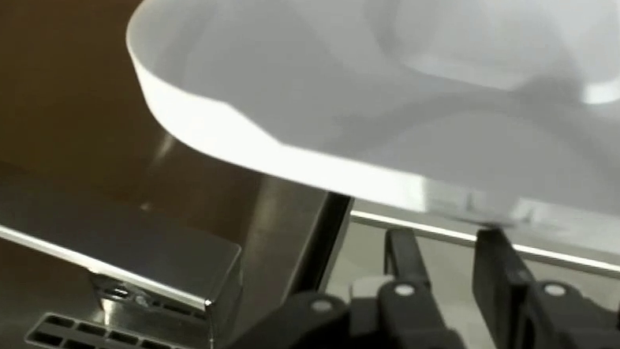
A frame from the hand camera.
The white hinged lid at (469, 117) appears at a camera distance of 0.21m.
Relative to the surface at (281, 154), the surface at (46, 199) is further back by 0.09m.
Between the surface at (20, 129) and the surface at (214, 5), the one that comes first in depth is the surface at (214, 5).
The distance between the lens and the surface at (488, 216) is 0.16m.
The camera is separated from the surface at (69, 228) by 0.25m.
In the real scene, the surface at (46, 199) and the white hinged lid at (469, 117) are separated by 0.18m, point to point.
